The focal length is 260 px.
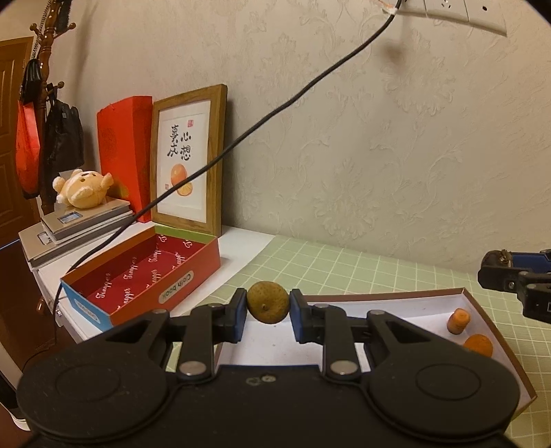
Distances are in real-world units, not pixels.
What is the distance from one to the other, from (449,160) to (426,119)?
0.284 ft

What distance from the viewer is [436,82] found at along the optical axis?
0.33 metres

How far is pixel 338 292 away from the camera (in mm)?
379

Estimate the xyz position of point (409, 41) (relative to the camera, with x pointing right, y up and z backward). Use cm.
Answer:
(25.2, 34.7, -31.5)

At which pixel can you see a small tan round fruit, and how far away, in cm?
(267, 301), 14.0 cm

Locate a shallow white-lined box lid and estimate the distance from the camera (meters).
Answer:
(379, 302), 0.304 meters

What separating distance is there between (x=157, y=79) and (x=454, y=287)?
0.89 m

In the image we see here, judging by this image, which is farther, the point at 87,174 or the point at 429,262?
the point at 87,174

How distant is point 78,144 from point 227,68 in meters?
0.79

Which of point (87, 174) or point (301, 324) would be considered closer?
point (301, 324)

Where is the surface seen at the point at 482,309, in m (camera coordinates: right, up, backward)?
(0.282, -0.102, -0.244)

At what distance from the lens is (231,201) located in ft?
2.08

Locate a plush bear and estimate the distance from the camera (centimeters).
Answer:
(82,189), 57.8 centimeters

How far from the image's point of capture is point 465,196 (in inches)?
14.77

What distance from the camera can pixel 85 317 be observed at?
309 mm

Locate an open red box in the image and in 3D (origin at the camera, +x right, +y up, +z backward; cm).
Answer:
(152, 272), at (-22.4, -7.4, -44.7)

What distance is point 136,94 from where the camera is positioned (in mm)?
670

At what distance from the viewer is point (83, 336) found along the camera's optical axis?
0.930 ft

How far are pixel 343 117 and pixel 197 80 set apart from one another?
0.38 meters

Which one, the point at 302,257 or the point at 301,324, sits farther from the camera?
the point at 302,257

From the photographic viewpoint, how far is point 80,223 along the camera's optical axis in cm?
54.3

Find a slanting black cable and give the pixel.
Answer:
(298,95)

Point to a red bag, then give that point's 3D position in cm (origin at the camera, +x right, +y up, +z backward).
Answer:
(125, 152), at (-41.3, 23.2, -62.4)
